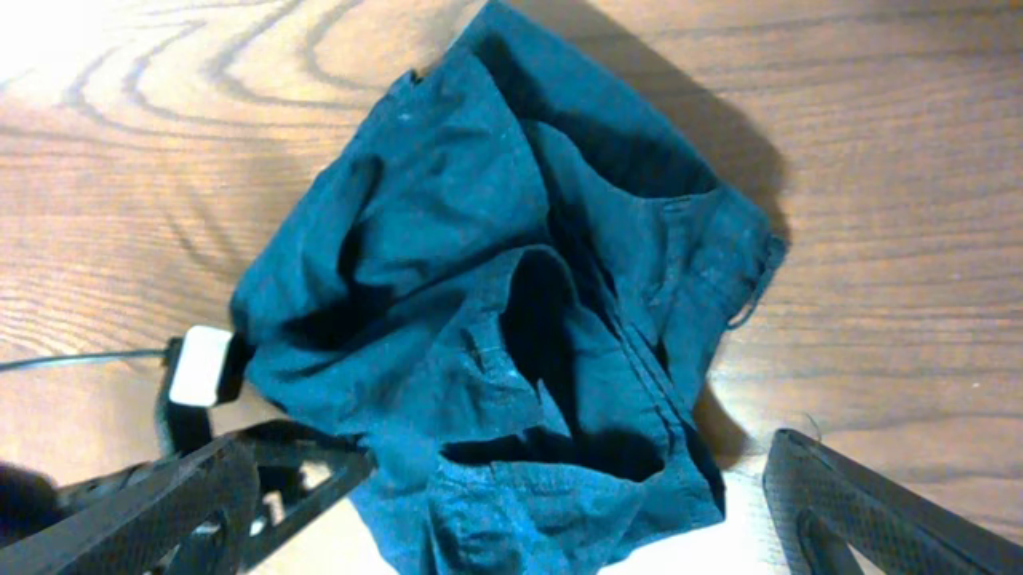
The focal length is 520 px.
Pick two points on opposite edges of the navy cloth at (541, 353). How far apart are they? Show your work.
Real size ~ 27.0 cm
Opposite edges: (341, 157), (714, 523)
Size in pixels = sqrt((714 - 341)**2 + (523 - 157)**2) = 523 px
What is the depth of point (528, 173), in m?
0.255
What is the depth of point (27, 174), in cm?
52.2
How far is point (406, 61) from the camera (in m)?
0.321
